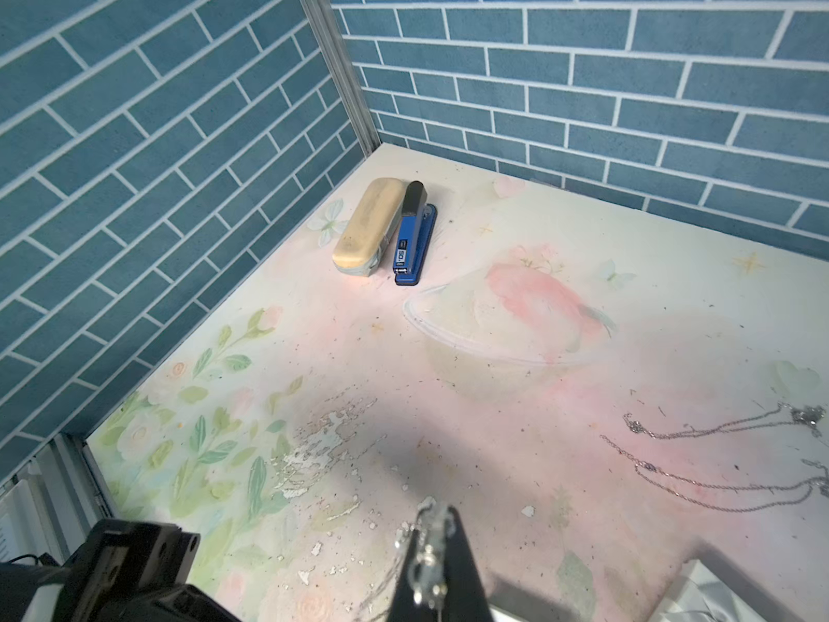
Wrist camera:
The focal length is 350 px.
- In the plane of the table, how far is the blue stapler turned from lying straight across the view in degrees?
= 76
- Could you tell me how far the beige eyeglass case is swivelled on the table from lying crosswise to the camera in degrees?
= 65
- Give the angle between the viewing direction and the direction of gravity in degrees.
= 38
